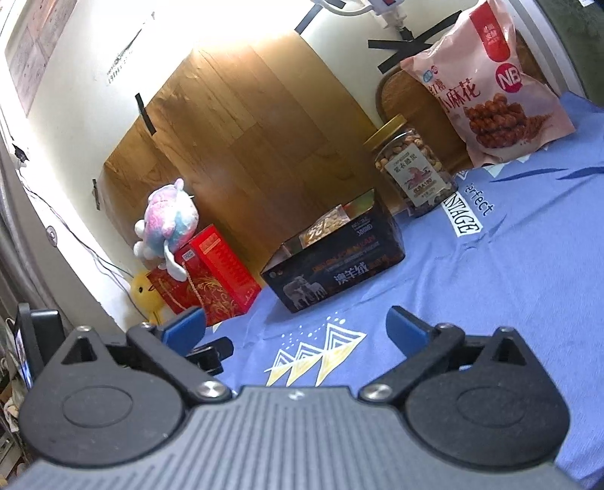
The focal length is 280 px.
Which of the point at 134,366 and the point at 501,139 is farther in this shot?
the point at 501,139

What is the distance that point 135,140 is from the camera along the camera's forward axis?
0.592 meters

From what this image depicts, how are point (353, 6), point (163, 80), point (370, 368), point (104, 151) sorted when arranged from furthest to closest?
1. point (104, 151)
2. point (163, 80)
3. point (353, 6)
4. point (370, 368)

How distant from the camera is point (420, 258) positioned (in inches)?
12.30

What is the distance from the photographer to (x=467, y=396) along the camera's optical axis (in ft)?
0.151

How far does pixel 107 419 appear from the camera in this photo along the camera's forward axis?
0.122ft

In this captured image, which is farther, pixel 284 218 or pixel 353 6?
pixel 284 218

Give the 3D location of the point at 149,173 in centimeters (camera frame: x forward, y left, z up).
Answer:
(63.0, 37.3, 18.0)

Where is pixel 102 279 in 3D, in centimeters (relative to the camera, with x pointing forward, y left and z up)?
(85.5, 71.3, -12.9)

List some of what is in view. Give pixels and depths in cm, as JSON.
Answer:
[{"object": "jar", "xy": [412, 173], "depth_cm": 37.7}, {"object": "bag", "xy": [487, 87], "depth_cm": 25.6}]

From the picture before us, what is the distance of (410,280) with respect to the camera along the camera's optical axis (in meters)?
0.290

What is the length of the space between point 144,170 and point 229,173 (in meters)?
0.254

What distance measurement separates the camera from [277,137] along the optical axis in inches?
19.97

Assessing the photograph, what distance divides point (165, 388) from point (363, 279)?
1.089 feet

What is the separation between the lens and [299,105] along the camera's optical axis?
0.465 m

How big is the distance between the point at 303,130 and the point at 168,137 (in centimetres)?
32.1

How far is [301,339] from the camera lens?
0.345 m

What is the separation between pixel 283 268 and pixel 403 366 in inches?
12.78
